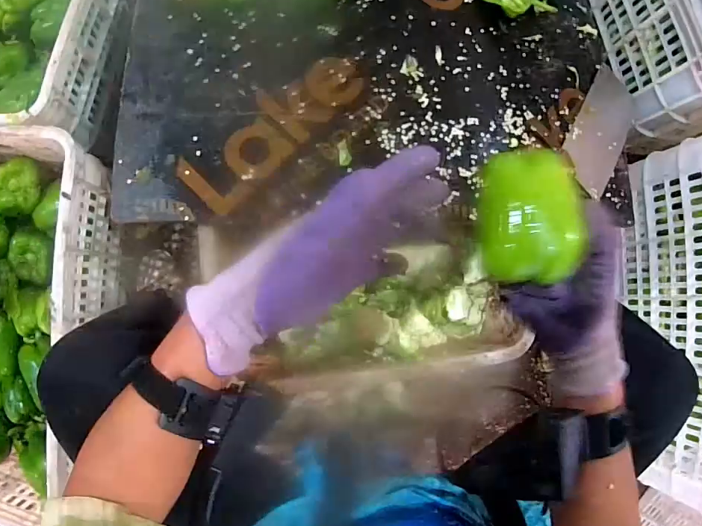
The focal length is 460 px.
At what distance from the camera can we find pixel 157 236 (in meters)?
0.70

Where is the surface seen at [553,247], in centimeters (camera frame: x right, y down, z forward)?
(12.7, -0.9, 26.8)

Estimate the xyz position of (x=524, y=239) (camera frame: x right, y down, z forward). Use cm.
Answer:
(10.7, -1.4, 27.0)

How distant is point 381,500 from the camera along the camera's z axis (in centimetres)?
37.2

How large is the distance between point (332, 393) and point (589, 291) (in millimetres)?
511

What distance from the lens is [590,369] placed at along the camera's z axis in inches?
11.82

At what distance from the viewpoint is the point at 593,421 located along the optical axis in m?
0.28

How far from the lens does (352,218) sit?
243 millimetres

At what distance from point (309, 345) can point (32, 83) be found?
0.51 meters

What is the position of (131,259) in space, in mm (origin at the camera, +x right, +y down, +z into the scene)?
(-354, -4, 688)

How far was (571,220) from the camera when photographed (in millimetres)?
269

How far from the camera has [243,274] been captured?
26.4 centimetres

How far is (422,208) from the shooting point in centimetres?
32.7

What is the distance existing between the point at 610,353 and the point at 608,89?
0.39m

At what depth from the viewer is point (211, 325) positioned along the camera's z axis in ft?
0.86
